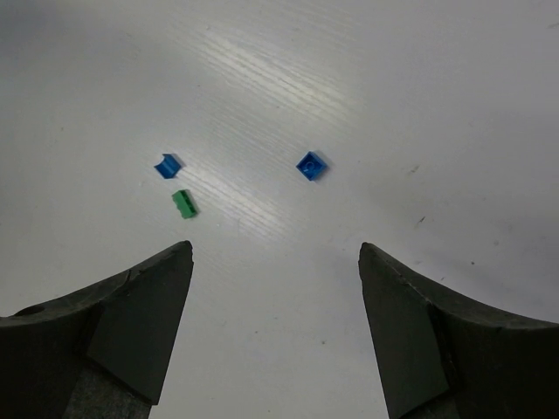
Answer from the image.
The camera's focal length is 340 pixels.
**For the small green brick at (181, 198) to have a larger x coordinate than the small blue brick at (311, 166), which way must the x-axis increase across the image: right or left?**
Left.

**Which way would a fan aimed from the small blue brick at (311, 166) at the small green brick at (181, 198) push the air, right or left as seen by the camera?**
Left.

